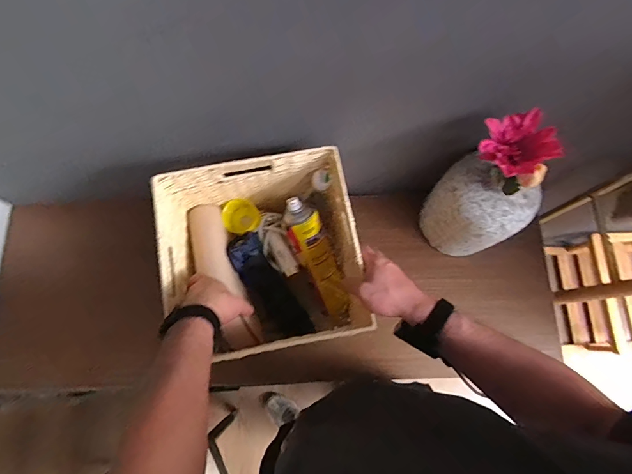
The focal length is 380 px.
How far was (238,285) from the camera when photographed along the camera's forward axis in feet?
2.200

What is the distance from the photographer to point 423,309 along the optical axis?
501mm

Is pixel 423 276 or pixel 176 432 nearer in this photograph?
pixel 176 432

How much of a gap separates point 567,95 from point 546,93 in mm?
30

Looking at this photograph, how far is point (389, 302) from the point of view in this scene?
0.515m

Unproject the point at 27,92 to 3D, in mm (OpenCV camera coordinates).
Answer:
(-630, -316, 837)

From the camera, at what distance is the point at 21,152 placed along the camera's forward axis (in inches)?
33.98

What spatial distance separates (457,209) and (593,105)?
9.62 inches

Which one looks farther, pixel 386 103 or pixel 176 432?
pixel 386 103

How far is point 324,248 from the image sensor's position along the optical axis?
69.7cm

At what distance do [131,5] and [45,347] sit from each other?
2.461ft

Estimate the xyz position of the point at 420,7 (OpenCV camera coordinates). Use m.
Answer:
(0.168, -0.367, 0.616)

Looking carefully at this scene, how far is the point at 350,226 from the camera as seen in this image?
1.897 feet

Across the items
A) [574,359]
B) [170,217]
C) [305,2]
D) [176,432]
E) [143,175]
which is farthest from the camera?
[574,359]

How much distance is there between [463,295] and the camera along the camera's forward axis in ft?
2.759

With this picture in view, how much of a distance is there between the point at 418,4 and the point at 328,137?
0.327m

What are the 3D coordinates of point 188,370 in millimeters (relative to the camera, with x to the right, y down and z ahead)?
(-130, 137, 393)

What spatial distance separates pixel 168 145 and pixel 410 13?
0.623 meters

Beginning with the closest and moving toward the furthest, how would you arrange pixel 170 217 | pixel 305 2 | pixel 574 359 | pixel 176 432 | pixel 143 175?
pixel 176 432 < pixel 170 217 < pixel 305 2 < pixel 143 175 < pixel 574 359

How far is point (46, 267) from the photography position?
81.2 centimetres

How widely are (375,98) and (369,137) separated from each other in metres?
0.079

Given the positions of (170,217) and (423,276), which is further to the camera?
(423,276)

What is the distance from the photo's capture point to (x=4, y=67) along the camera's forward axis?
0.810 m
